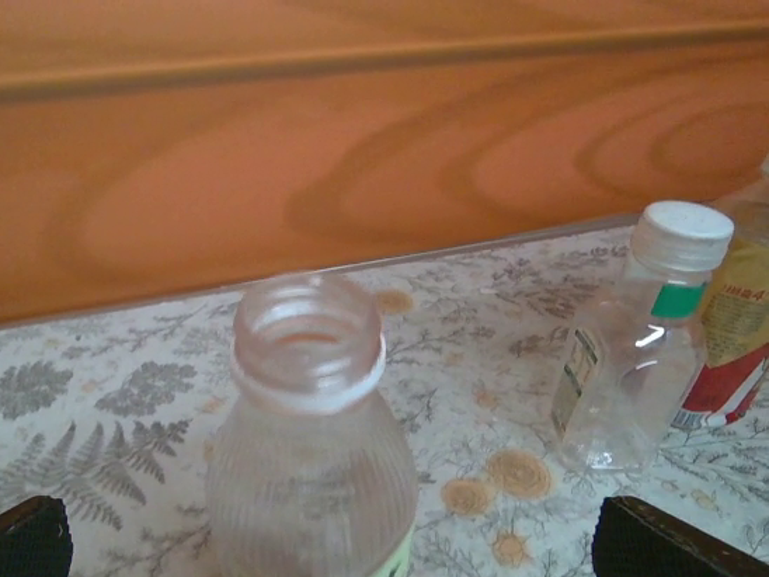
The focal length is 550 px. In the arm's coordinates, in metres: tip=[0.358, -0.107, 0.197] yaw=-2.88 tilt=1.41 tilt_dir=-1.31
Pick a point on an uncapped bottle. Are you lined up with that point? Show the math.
Uncapped bottle: pixel (313, 465)
Spot straight below the gripper: below the image
Offset right in the image ≈ -0.004 m
Offset up in the image ≈ 0.037 m
Image right, in the arm's axes = (cos(yaw), sin(yaw)) = (cos(-2.88), sin(-2.88)) = (-0.966, -0.259)
Image up, in the arm's axes = (-sin(yaw), cos(yaw)) = (0.259, -0.966)
Move = offset right · image right + offset up · image up = -0.004 · (-0.966, -0.259) + 0.037 · (0.259, -0.966) = (0.013, -0.035) m
Target = tip + move = (0.358, -0.107) + (0.013, -0.035) = (0.371, -0.142) m
Length of the move = √(0.013² + (-0.035)²) = 0.037 m
Lined up (within 0.02 m)? 0.037 ≥ 0.02, so no
